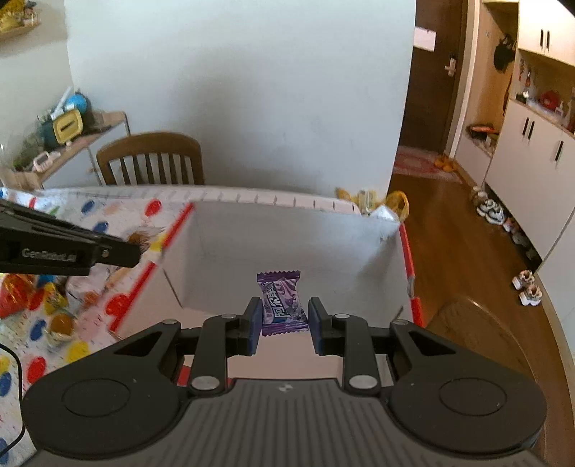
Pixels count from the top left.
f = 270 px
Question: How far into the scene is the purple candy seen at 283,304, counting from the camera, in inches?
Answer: 5.5 inches

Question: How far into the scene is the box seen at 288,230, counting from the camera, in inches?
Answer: 13.8 inches

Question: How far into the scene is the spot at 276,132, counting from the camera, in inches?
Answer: 43.1 inches

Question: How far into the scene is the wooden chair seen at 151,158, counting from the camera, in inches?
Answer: 34.1 inches

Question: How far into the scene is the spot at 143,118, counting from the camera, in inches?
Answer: 42.2 inches

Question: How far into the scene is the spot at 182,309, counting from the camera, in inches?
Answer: 13.3 inches

